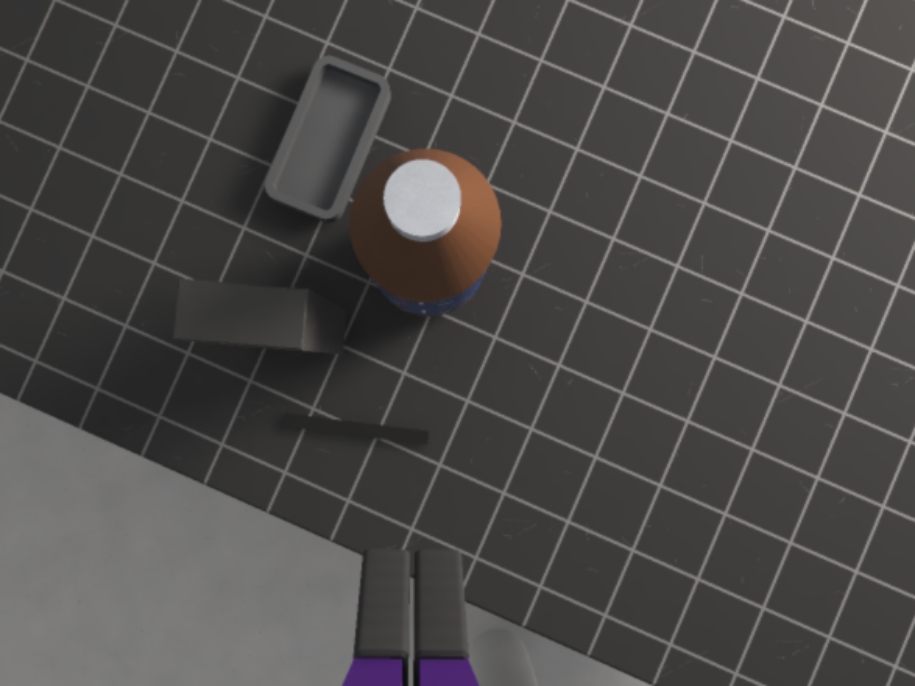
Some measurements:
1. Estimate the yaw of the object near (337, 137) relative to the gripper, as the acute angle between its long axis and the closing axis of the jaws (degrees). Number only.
68
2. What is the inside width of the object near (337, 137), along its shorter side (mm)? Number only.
39
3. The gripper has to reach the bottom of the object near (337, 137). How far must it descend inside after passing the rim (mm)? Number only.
8
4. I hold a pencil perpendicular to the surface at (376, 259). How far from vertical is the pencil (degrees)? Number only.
58
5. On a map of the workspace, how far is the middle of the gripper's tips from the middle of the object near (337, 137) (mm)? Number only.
183
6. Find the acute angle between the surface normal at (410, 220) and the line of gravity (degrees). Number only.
0
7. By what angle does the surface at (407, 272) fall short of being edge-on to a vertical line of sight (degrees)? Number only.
32
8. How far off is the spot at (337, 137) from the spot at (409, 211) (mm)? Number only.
199
